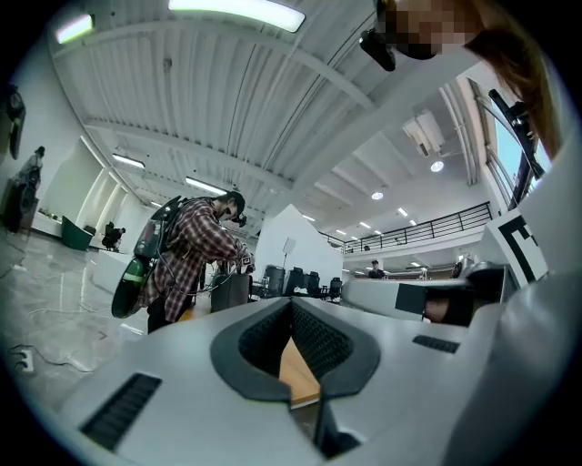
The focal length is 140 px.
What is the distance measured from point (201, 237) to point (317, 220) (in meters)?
4.771

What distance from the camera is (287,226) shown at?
14.108 feet

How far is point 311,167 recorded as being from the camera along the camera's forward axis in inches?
90.64

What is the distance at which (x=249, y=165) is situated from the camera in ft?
8.004

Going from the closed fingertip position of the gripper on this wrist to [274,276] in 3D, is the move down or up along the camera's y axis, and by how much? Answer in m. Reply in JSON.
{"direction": "down", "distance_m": 1.193}

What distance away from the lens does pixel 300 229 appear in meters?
4.496

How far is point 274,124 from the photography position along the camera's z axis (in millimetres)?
1699

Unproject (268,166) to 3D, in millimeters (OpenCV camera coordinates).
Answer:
(-444, -1297, 2550)

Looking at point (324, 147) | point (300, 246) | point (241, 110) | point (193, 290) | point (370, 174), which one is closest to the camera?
point (193, 290)

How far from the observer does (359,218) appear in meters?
4.284

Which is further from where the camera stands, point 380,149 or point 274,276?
point 274,276

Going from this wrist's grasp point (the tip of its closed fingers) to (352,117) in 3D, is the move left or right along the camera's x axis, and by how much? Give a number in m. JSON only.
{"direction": "right", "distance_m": 0.788}

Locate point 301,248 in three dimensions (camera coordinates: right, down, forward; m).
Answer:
(0.328, 0.524, 4.367)

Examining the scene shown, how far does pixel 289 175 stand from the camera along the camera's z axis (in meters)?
2.739

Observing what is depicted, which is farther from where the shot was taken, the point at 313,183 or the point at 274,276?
the point at 274,276

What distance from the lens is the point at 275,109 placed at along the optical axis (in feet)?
4.864

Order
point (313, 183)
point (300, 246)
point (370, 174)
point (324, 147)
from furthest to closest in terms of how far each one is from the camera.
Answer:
point (300, 246) > point (370, 174) > point (313, 183) > point (324, 147)

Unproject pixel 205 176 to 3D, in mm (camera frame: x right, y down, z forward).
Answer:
(-2076, -1356, 2914)

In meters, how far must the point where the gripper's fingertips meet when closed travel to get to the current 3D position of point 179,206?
0.895

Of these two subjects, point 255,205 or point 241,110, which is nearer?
point 241,110

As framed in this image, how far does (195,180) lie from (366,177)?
400.4 cm

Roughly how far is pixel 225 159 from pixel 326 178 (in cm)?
239.1

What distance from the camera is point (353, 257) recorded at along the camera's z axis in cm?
550.1

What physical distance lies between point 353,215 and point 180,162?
514.5 cm

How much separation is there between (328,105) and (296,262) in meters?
3.838

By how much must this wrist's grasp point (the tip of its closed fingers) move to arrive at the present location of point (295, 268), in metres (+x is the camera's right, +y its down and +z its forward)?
(0.107, 1.057, 3.897)

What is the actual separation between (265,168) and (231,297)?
2548 millimetres
